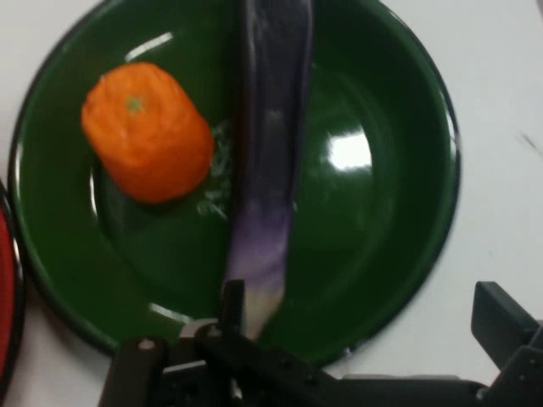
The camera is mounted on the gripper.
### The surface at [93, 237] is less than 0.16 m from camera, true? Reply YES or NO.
NO

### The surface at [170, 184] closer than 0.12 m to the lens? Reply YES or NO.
NO

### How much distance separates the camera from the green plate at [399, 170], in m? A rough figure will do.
around 0.27 m

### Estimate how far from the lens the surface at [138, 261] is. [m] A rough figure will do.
around 0.27 m

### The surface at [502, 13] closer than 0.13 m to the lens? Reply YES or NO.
NO

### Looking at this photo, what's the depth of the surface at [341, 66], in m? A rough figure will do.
around 0.29 m

